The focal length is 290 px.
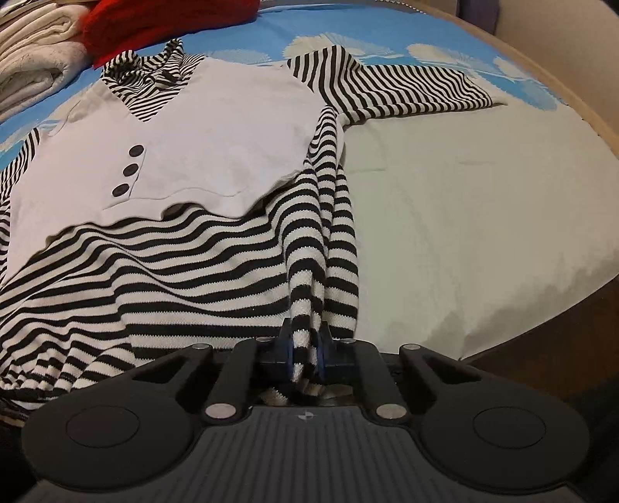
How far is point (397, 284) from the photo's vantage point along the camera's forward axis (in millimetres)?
212

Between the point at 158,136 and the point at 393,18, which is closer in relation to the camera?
the point at 158,136

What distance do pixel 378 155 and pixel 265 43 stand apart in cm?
49.0

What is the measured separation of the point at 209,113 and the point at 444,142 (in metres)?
0.313

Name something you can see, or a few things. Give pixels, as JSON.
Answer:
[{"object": "red garment", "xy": [162, 23]}]

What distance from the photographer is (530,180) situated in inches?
11.39

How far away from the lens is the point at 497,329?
0.192 m

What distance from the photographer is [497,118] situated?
1.216ft

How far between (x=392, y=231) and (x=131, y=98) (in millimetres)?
497

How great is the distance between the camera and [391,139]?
313mm

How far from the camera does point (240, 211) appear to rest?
23.4 cm

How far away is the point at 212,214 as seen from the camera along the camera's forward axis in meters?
0.238

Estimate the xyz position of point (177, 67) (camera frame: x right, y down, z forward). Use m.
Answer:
(-0.254, -0.371, 0.433)

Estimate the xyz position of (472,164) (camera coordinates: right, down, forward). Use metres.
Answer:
(0.198, -0.114, 0.295)

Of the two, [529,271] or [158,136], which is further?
[158,136]

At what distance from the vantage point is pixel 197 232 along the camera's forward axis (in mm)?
226

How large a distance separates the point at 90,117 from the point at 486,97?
72.8cm

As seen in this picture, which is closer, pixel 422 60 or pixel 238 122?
pixel 238 122
